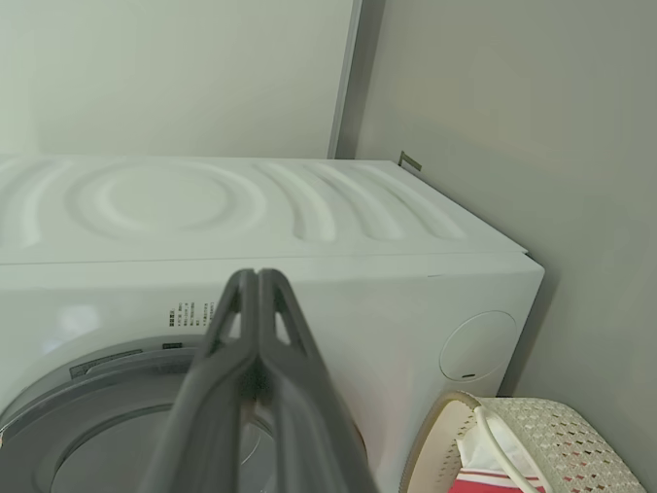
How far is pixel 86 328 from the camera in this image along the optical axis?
0.458 m

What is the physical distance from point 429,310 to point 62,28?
784 mm

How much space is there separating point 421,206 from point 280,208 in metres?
0.220

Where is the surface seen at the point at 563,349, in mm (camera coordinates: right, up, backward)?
(270, -122, -605)

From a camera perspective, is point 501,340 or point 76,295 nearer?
point 76,295

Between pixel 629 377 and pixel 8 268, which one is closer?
pixel 8 268

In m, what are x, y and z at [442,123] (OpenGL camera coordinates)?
(0.187, 0.209, -0.870)

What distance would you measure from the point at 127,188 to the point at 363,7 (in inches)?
27.03

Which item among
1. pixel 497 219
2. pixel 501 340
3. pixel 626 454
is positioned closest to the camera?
pixel 626 454

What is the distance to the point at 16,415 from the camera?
0.433 metres

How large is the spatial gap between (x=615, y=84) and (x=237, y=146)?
2.185 feet

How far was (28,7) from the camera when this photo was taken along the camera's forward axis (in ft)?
2.519

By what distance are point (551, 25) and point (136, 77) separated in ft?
2.223

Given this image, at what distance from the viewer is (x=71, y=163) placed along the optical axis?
718 millimetres

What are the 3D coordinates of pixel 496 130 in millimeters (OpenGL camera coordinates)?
(232, 164, -741)

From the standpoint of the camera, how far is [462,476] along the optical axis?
1.917ft

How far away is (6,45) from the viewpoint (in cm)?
77.7

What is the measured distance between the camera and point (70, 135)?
0.881 meters

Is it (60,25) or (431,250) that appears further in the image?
(60,25)

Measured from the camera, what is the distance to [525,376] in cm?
65.8

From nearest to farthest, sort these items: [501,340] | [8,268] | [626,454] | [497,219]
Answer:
[8,268]
[626,454]
[501,340]
[497,219]

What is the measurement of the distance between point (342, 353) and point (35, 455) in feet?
1.210

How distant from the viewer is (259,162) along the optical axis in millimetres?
904
